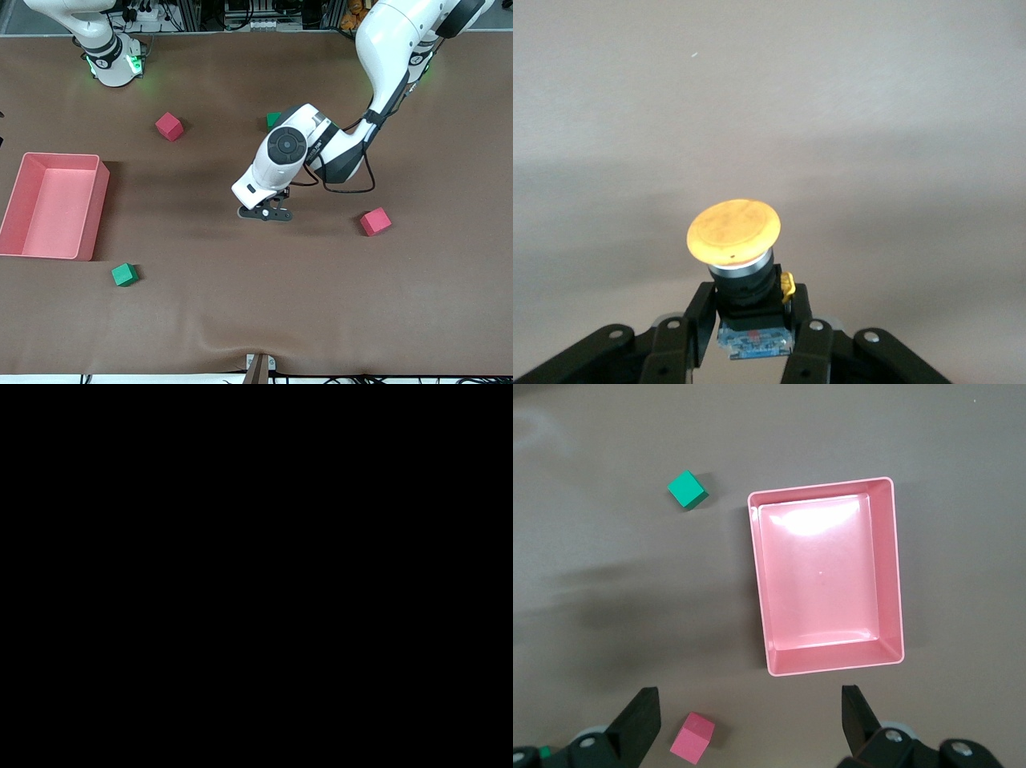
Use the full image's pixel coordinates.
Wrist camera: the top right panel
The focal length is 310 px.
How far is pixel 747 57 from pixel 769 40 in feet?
0.082

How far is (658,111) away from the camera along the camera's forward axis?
271 mm

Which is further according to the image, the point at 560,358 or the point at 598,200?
the point at 598,200

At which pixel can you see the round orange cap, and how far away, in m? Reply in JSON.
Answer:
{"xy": [733, 232], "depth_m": 0.119}

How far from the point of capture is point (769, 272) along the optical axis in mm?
130

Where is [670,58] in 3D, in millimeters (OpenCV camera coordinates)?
(-86, -118, 264)

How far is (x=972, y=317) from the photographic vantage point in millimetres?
377

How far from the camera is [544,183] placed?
0.267 meters

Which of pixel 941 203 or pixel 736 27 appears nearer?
pixel 736 27

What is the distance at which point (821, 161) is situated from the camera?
305 millimetres

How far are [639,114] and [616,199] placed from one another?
0.259 feet

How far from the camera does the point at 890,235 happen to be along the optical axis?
1.096 ft

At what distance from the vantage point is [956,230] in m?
0.347

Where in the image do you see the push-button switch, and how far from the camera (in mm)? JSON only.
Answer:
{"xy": [741, 269], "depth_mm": 119}

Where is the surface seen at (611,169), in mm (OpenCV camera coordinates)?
(-142, -23, 274)

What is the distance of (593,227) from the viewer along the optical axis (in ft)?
0.922

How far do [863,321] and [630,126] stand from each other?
0.315 metres

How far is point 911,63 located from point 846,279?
0.229 meters

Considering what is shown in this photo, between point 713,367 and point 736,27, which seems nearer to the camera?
point 736,27
